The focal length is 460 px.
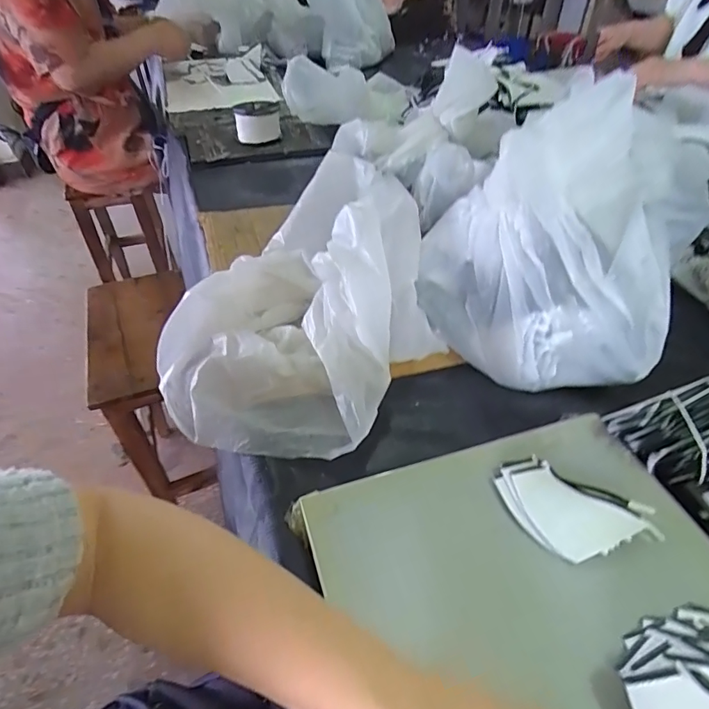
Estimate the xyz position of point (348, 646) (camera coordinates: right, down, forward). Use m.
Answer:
(-0.003, 0.138, 0.219)

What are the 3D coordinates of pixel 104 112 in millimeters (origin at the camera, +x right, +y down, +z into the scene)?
(-631, -610, 1171)

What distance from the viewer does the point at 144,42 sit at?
106.8cm

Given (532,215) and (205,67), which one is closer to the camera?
(532,215)

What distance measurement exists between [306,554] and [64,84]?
1.174 meters

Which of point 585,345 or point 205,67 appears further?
point 205,67

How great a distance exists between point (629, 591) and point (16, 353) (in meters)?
1.764

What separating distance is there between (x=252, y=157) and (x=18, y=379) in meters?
1.110

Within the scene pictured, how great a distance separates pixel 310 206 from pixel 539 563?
1.590 feet

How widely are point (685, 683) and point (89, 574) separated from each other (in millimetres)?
328

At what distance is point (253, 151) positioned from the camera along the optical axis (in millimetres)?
910

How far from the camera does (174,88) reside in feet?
3.921

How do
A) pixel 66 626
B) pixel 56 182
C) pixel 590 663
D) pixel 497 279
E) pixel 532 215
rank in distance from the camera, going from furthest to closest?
pixel 56 182 → pixel 66 626 → pixel 497 279 → pixel 532 215 → pixel 590 663

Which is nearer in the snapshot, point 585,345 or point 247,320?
point 585,345

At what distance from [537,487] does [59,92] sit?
4.158ft

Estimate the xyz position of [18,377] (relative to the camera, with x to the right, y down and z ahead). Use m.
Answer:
(-1.045, 0.073, 1.441)

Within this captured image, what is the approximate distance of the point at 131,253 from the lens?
1.700 metres

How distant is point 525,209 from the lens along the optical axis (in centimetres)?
41.0

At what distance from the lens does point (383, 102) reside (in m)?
1.119

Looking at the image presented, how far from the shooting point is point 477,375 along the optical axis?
0.499 m

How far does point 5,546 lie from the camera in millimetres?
208

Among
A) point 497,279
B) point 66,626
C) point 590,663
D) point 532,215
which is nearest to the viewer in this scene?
point 590,663

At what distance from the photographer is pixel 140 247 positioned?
5.404 ft
